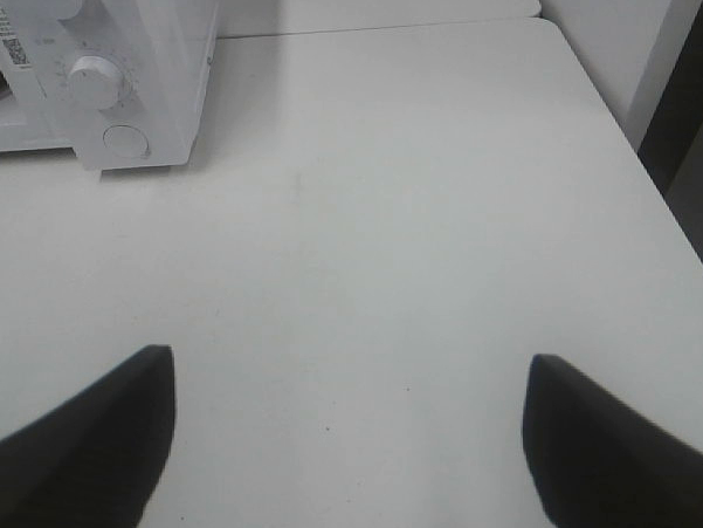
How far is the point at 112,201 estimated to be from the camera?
515mm

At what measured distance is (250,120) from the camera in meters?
0.579

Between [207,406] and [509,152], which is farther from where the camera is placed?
[509,152]

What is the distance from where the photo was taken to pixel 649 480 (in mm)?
80

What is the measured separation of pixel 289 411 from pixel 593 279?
24.0cm

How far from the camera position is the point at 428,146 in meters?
0.540

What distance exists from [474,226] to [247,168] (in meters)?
0.212

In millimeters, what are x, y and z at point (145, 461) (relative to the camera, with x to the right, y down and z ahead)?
(-36, 34, 104)

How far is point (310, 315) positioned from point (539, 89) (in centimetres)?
34.7

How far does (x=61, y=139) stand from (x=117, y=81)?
9.7 centimetres

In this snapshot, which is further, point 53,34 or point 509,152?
point 509,152

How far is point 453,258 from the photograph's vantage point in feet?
1.487

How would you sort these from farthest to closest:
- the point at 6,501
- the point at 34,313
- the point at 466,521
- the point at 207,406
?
the point at 34,313
the point at 207,406
the point at 466,521
the point at 6,501

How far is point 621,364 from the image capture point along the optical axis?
0.388 metres

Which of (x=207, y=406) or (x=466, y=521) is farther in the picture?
(x=207, y=406)

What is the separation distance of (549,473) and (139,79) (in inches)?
17.12

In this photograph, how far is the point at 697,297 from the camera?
419mm

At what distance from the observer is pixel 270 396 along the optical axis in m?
0.386

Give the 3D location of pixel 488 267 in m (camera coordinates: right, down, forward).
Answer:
(0.104, 0.003, 0.445)

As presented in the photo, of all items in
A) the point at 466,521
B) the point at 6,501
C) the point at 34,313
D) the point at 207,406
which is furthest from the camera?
the point at 34,313

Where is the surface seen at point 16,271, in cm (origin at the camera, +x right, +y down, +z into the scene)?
(-26.4, 0.5, 46.9)

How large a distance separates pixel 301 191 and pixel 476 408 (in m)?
0.240

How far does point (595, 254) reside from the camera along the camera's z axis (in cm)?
44.8
